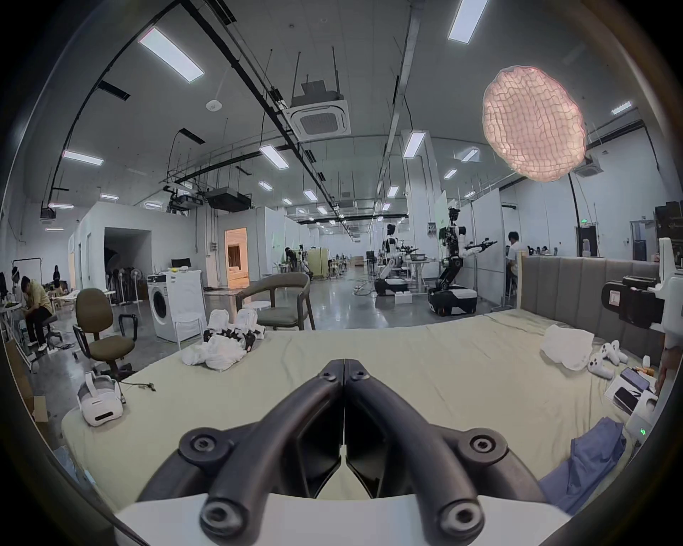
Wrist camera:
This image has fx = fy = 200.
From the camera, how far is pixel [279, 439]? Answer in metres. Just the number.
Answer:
0.048
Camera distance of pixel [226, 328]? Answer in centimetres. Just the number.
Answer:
93.8
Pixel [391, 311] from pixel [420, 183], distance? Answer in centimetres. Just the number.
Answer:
467.4
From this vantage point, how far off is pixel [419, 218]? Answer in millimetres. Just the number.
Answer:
5762
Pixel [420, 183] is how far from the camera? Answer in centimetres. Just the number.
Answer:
570.1
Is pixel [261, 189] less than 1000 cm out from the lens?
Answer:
Yes.
